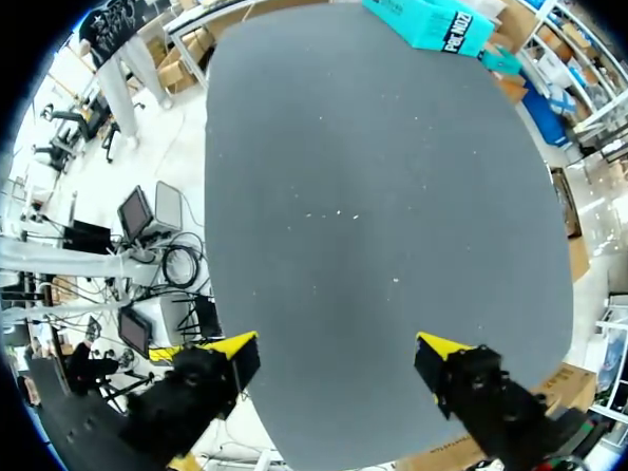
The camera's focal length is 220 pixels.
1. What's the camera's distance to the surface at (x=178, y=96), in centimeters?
141.9 centimeters
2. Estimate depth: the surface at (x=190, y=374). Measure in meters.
0.062 meters
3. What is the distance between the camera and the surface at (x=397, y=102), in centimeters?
31.5 centimeters
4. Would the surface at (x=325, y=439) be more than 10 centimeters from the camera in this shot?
yes
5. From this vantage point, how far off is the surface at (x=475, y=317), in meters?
0.245 meters
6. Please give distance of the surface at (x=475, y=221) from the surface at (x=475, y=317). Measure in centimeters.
14.5 centimeters
